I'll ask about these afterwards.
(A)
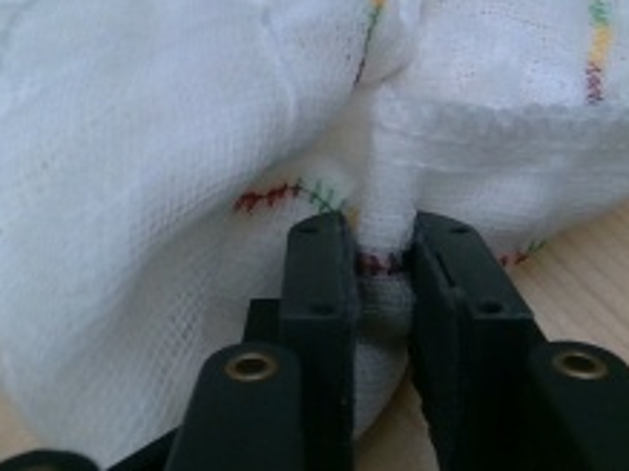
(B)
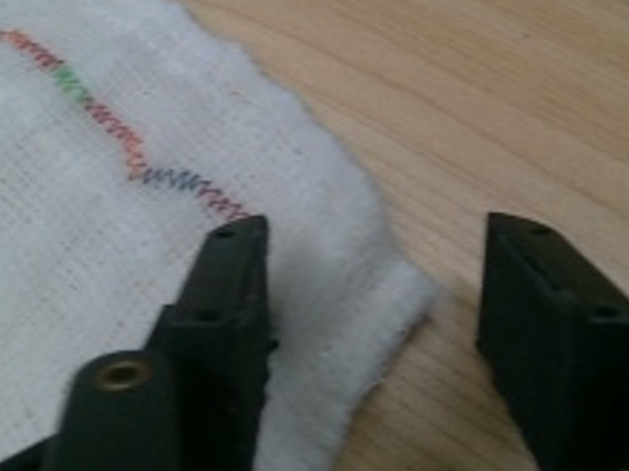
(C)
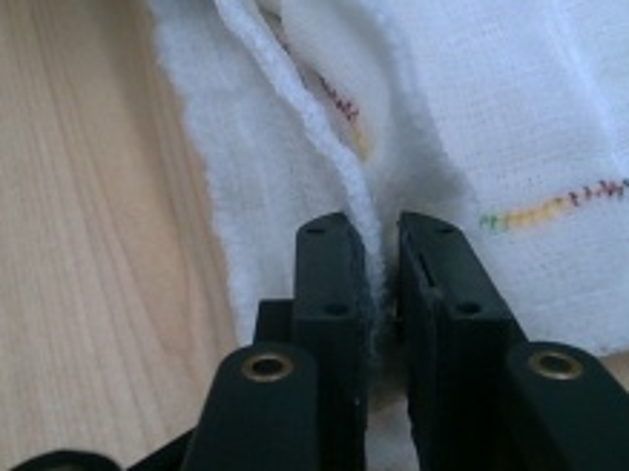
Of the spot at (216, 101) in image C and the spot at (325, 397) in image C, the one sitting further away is the spot at (216, 101) in image C.
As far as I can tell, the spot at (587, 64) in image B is 134 mm from the camera.
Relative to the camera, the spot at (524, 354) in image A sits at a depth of 69 mm.
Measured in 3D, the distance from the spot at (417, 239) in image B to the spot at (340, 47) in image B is 50 mm.
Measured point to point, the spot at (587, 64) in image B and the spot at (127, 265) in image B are 105 mm apart.
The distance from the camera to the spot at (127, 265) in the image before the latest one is 120 mm.
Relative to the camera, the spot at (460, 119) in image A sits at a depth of 96 mm.
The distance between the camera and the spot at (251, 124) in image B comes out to 131 mm.
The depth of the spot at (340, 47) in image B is 139 mm.
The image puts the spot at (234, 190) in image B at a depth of 125 mm.
